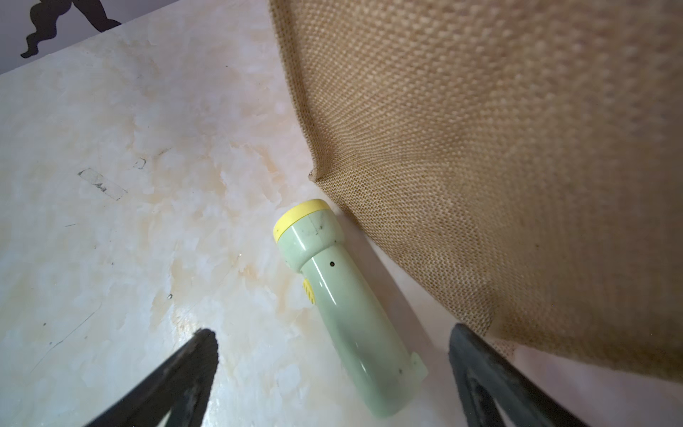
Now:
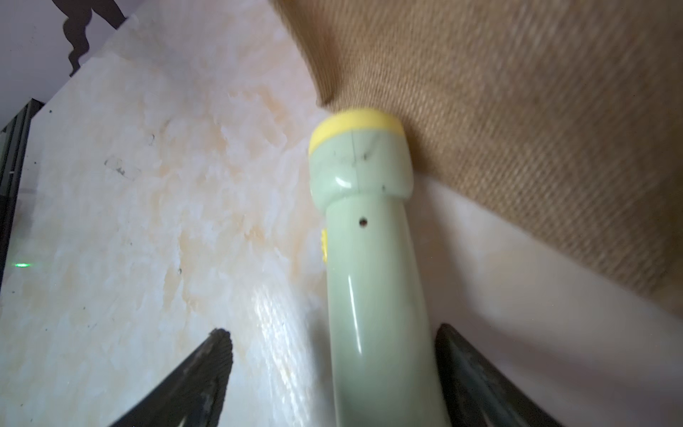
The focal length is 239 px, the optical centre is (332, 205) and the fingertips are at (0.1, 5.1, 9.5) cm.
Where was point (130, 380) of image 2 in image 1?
[106, 397]
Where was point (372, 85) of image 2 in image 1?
[354, 185]
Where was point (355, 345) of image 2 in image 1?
[337, 357]
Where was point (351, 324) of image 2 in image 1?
[330, 341]
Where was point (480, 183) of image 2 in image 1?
[410, 263]
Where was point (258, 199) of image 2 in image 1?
[253, 243]
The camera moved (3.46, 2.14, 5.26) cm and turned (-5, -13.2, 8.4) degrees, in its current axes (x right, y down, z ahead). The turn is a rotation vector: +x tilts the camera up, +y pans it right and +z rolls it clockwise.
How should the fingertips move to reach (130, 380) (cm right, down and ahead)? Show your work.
Same point in image 1: (106, 397)
Lens distortion: small
Corrected for the turn = (106, 397) rotated by (5, 13.2, -8.4) degrees = (224, 362)
Parallax in x = 224 - 130 = 94 px
Pixels from centre = 224 - 332 = -108 px
Depth = (focal length * move right - pixels from centre * move ahead) / parallax = (239 * 3.46 - (-108) * 5.26) / 94 = (826.94 - (-568.08)) / 94 = 1395.02 / 94 = 14.8 cm
Right of the camera ≈ -12.5 cm
Down from the camera ≈ 10.1 cm
From the fingertips = (right, down, depth) - fingertips = (-12.5, 10.1, 14.8) - (0.1, 5.1, 9.5) = (-12.6, 5.0, 5.3) cm
Would closing now pinch that exact spot? no
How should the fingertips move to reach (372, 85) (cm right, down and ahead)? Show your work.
Same point in image 1: (354, 185)
Lens distortion: small, but non-square pixels can throw off triangulation
Estimated depth ≈ 11.8 cm
Right of the camera ≈ 2.0 cm
Down from the camera ≈ -5.5 cm
From the fingertips = (right, down, depth) - fingertips = (2.0, -5.5, 11.8) - (0.1, 5.1, 9.5) = (1.9, -10.6, 2.3) cm
Would closing now pinch that exact spot? no
